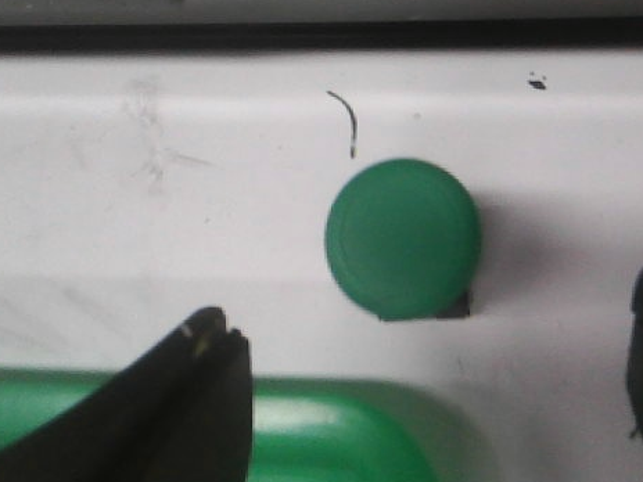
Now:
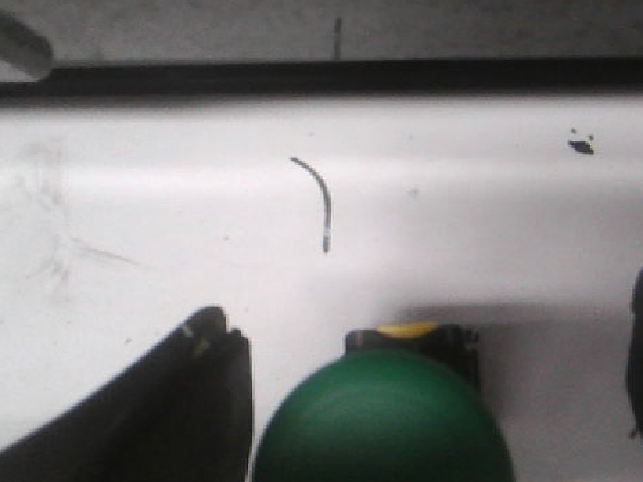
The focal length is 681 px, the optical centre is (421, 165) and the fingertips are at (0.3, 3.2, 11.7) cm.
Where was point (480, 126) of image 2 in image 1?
[465, 69]
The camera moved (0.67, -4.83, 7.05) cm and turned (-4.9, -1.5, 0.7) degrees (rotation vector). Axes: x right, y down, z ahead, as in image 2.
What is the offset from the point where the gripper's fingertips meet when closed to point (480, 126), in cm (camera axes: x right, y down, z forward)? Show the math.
Match in image 1: (465, 69)
Lens distortion: small
Without the rotation = (465, 69) rotated by (4.9, 1.5, -0.7) degrees = (482, 8)
Parallax in y = 8 - 126 = -118 px
Pixels from centre = 8 - 165 = -157 px
Depth = (focal length * move down - pixels from centre * move ahead) / parallax = (681 * (-4.83) - (-157) * 7.05) / (-118) = (-3289.23 - (-1106.85)) / (-118) = -2182.38 / (-118) = 18.5 cm
Right of the camera = (x - centre x) * depth / focal length = (480 - 421) * 18.5 / 681 = 1.6 cm
Down from the camera = (y - centre y) * depth / focal length = (126 - 165) * 18.5 / 681 = -1.1 cm
From the fingertips = (right, down, depth) - fingertips = (1.6, -1.1, 18.5) - (0.3, 3.2, 11.7) = (1.3, -4.3, 6.8) cm
Between the fingers? no
